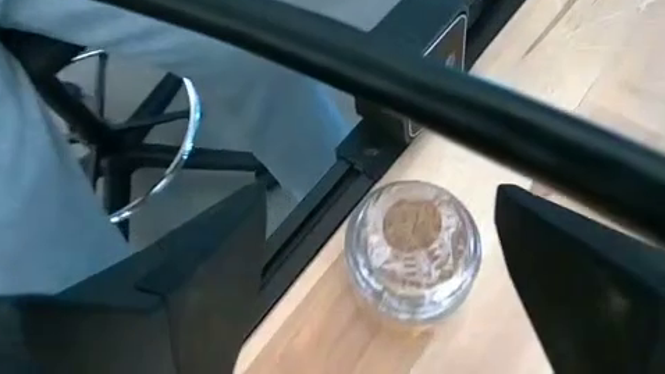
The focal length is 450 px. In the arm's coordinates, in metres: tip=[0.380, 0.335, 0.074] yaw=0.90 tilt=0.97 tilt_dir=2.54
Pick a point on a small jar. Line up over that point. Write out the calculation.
Small jar: pixel (411, 232)
Going straight down, the gripper lands at: (388, 287)
Gap right in the picture ≈ 0.010 m
Gap up in the picture ≈ 0.021 m
Picture right, in the arm's axes = (cos(yaw), sin(yaw)) = (cos(0.90), sin(0.90)) = (0.622, 0.783)
Picture up, in the arm's axes = (-sin(yaw), cos(yaw)) = (-0.783, 0.622)
Move = gap right × picture right + gap up × picture up = 0.010 × (0.622, 0.783) + 0.021 × (-0.783, 0.622) = (-0.010, 0.021) m
Target = tip + move = (0.380, 0.335) + (-0.010, 0.021) = (0.370, 0.356) m
Distance to move = √((-0.010)² + 0.021²) = 0.023 m
Already lined up (within 0.02 m)? 0.023 ≥ 0.02, so no
